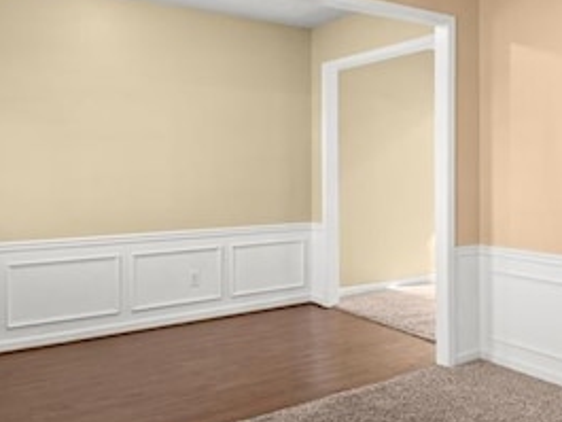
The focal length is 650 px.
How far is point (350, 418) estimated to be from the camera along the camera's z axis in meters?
3.58

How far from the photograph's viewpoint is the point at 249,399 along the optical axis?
4.06 metres

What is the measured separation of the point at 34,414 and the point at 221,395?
101cm

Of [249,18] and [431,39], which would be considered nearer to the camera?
[431,39]

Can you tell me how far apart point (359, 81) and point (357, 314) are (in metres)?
2.56

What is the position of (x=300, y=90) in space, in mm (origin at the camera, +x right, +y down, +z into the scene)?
(228, -1246, 6742)

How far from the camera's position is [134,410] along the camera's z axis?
4033 mm

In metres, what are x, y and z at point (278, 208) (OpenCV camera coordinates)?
(0.02, -0.03, 6.70)

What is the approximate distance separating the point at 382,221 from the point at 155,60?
117 inches

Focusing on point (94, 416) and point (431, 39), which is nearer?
point (94, 416)

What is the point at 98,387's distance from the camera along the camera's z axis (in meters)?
4.51

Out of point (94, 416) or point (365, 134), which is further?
point (365, 134)

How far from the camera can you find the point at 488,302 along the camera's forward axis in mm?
4421

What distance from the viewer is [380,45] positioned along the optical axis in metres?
5.67

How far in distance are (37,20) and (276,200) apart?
257 cm

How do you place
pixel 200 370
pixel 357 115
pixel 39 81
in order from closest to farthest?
pixel 200 370 < pixel 39 81 < pixel 357 115

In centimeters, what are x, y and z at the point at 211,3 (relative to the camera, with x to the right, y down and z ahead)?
(-57, -183, 591)

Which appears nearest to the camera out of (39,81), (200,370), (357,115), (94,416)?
(94,416)

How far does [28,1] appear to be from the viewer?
5.51m

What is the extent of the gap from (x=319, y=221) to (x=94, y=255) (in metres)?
2.11

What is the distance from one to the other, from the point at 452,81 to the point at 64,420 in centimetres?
311

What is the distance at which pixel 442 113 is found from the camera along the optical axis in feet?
14.2

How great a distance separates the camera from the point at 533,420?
131 inches
